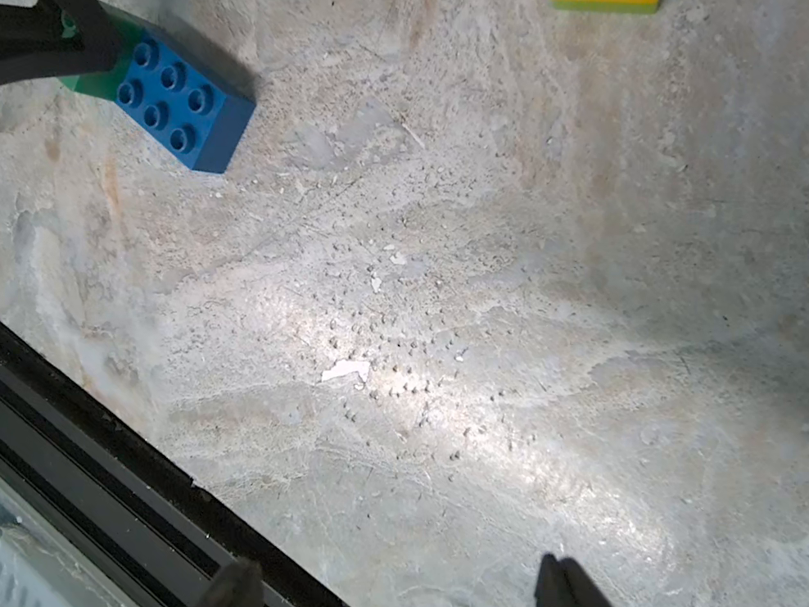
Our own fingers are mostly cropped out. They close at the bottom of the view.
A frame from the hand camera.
| wrist-cam fingertip alignment to the blue brick located at (183, 101) | 7.9 cm to the left, 4.9 cm up |
| hand lateral shift for the black rail located at (115, 437) | 13.4 cm to the left |
| the blue brick located at (183, 101) forward distance from tips along the gripper's axis | 15.5 cm |
| jaw tips to the black rail located at (115, 437) forward along the tool axis | 14.8 cm |
